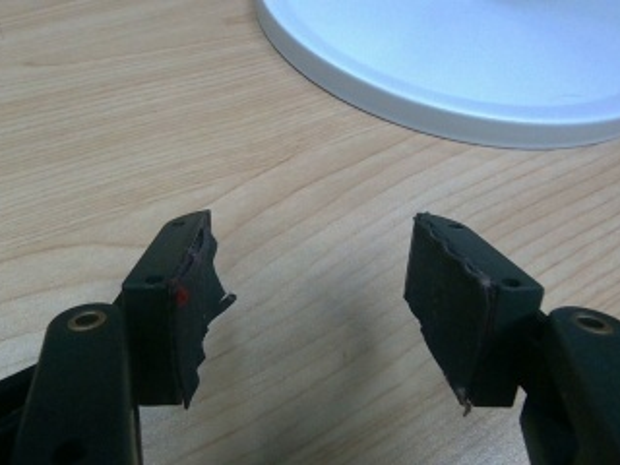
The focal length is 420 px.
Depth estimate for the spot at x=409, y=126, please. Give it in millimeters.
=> 169 mm.
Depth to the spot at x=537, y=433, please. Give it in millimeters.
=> 69 mm.
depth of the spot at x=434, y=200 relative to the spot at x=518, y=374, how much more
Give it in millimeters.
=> 76 mm.
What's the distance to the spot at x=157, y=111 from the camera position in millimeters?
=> 162 mm.
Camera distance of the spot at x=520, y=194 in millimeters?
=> 157 mm.
